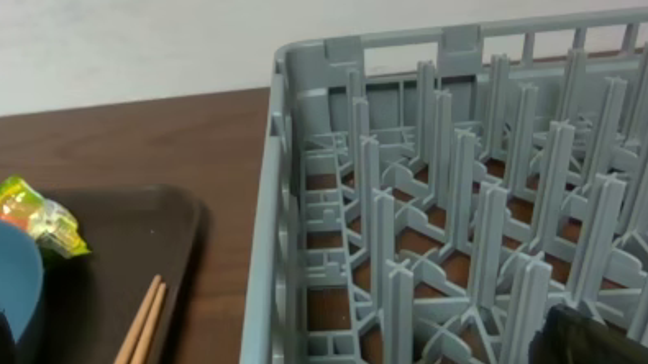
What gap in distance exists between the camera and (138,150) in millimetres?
499

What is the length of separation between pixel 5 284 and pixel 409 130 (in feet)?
1.037

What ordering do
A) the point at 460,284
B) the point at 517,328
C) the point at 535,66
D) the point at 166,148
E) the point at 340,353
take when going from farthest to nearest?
the point at 166,148, the point at 535,66, the point at 460,284, the point at 340,353, the point at 517,328

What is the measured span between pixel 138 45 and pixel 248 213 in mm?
276

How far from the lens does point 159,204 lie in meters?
0.409

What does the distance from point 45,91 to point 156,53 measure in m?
0.142

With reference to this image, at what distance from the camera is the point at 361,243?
352mm

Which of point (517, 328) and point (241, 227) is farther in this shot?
point (241, 227)

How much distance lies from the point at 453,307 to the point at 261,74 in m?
0.376

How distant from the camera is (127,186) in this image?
424 millimetres

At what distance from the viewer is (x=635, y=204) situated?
0.325 m

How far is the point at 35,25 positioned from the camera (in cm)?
53.8

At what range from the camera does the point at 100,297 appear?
33.3 centimetres

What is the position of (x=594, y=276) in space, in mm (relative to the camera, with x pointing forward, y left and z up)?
(285, -135, -47)

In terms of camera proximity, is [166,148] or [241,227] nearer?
[241,227]

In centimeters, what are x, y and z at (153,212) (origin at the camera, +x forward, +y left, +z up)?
(40.6, 13.4, -2.4)

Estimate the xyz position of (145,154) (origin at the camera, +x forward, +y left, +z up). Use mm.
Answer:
(489, 169, 26)

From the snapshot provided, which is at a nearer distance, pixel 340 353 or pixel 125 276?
pixel 340 353

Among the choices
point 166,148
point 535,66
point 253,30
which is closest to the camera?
point 535,66

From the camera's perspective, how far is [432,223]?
37.6 centimetres

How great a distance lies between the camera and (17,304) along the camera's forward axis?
0.299 m

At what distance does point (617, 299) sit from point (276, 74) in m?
0.240

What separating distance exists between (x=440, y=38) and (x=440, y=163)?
99 millimetres
